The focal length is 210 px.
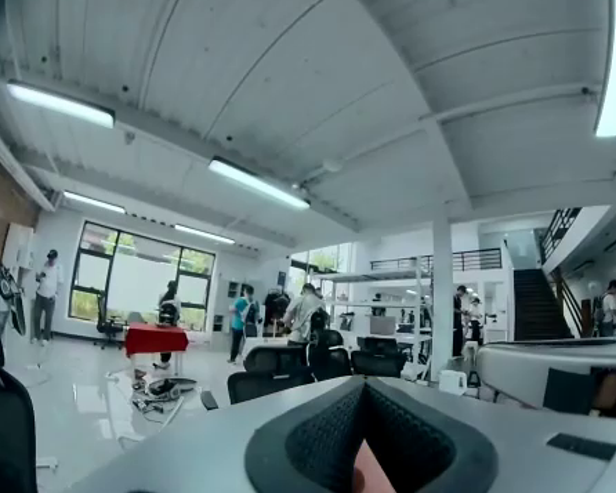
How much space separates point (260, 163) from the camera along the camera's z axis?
244.9cm

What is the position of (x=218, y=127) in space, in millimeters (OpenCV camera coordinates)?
(-903, -1155, 1951)

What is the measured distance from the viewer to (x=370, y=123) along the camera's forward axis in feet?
5.339

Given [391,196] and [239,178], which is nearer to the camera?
[239,178]

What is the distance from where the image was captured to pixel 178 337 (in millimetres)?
2691

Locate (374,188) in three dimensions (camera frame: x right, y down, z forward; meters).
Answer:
(0.826, -0.762, 2.545)

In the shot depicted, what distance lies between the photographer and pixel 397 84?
1.219 metres

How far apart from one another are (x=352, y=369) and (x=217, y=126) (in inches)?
104.77

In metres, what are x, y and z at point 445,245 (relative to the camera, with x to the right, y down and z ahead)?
(1.782, -0.060, 2.343)

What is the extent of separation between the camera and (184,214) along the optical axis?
356.0cm

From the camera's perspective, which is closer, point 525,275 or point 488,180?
point 488,180

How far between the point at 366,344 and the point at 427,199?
6.799 ft

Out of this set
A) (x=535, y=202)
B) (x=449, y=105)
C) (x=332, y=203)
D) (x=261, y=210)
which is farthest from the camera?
(x=261, y=210)

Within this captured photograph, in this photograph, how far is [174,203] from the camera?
11.354ft

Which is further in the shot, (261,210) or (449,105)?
(261,210)

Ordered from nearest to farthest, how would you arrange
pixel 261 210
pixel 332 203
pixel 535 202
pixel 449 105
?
pixel 449 105 → pixel 535 202 → pixel 332 203 → pixel 261 210

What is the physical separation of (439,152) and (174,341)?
3841mm

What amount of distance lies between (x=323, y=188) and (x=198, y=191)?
1976mm

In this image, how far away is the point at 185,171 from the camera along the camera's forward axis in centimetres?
274.2

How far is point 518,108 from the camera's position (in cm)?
94.4

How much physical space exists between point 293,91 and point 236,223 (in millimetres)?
3001

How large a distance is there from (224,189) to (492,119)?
3.334 m

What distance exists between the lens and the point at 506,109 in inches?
39.94
